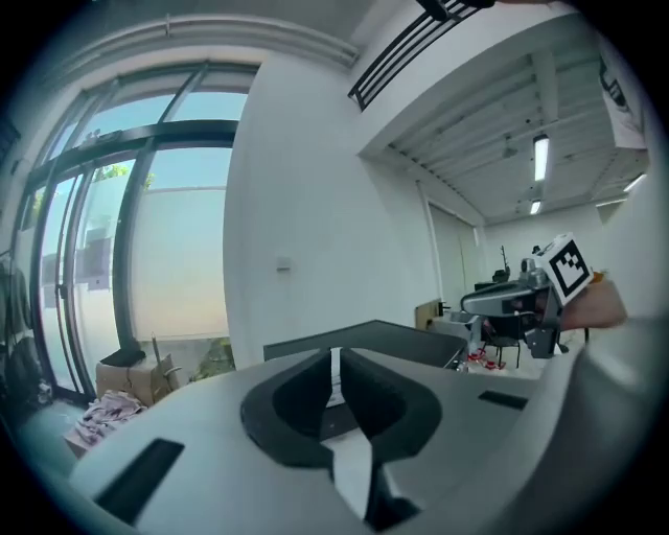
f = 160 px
Tell me if point (x=216, y=318) is beyond 20 inches from the camera. Write 1 for yes and 0 for no.
Answer: 1
What depth would a depth sensor at the camera report for point (x=434, y=144)?
Answer: 59 inches.
For this image, determine the depth of point (x=241, y=305).
Answer: 35 inches.
Is point (x=422, y=182) less than 200 inches away from where the picture was taken? Write 1 for yes and 0 for no.
Answer: 1
By how much does the camera's distance to point (x=331, y=283) exceed its distance to point (x=326, y=334)?
Answer: 19 inches.
How far is point (x=331, y=283) to point (x=434, y=144)?
Answer: 87 inches.
